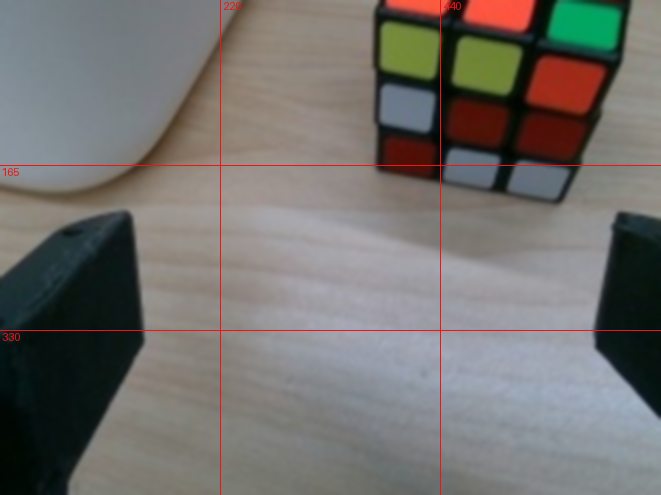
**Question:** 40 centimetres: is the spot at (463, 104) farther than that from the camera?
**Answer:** No

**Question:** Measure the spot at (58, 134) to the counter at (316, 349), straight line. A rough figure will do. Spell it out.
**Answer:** Nine centimetres

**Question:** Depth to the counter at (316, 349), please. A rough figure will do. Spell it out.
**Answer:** Fifteen centimetres

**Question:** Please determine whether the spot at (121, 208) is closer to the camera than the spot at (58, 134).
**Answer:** No

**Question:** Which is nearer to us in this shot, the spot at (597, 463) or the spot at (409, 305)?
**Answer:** The spot at (597, 463)

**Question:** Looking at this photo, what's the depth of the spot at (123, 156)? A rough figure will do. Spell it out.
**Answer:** Seventeen centimetres

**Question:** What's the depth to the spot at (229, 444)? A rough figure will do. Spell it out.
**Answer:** Fourteen centimetres

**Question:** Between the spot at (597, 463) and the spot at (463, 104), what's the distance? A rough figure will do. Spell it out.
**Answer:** Nine centimetres

